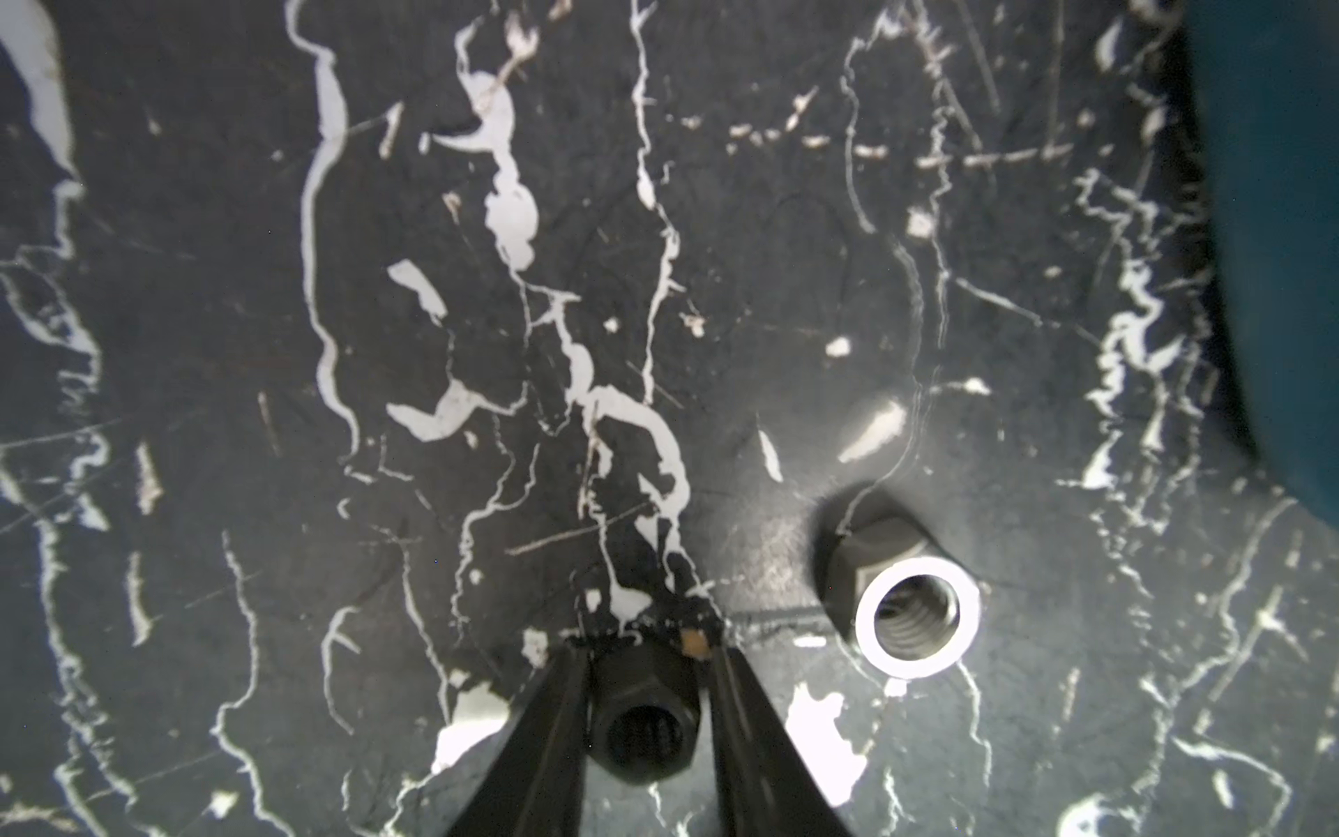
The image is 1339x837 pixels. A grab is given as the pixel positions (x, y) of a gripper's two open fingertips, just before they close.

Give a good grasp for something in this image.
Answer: [[799, 666], [981, 504]]

